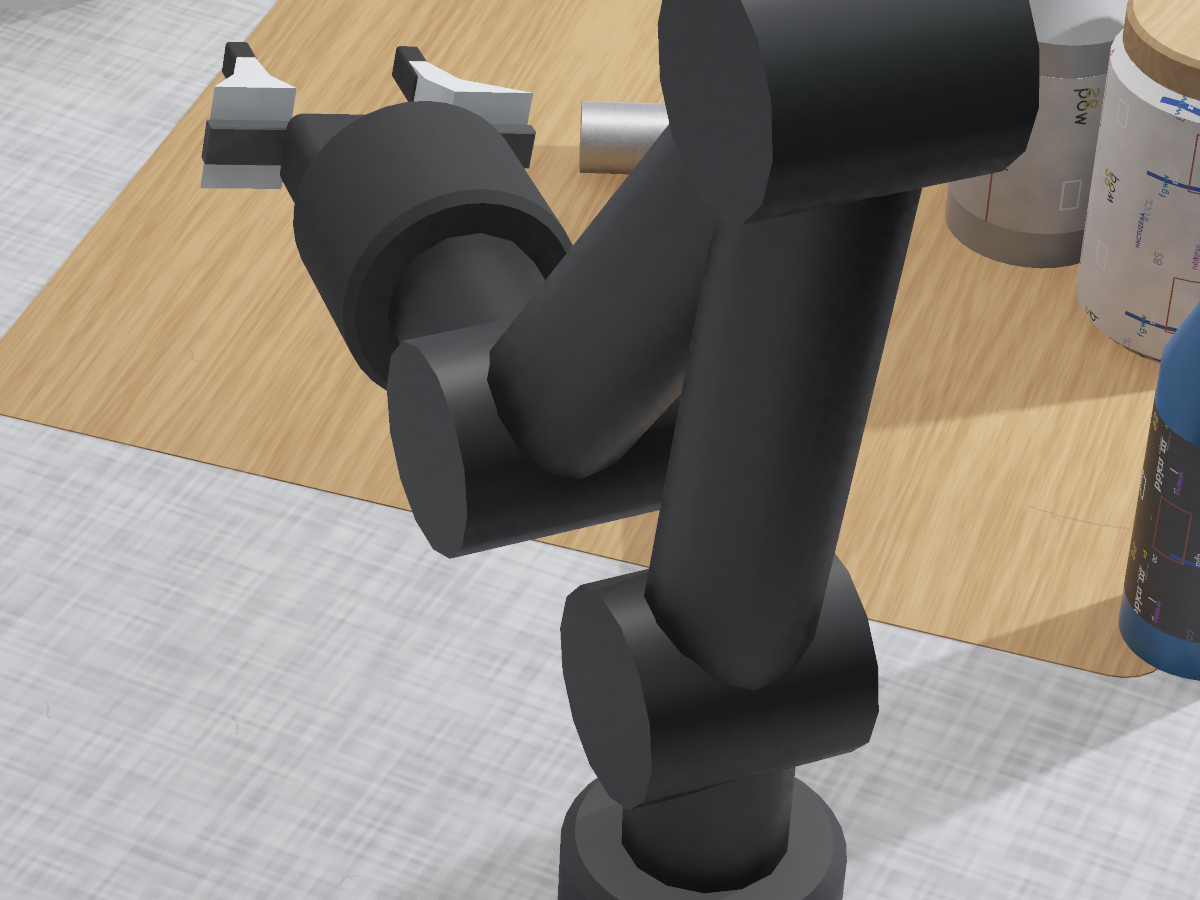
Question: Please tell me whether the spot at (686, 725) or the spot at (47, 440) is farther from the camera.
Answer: the spot at (47, 440)

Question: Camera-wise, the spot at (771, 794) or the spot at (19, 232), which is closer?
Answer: the spot at (771, 794)

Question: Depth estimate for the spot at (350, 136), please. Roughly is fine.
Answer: approximately 43 inches

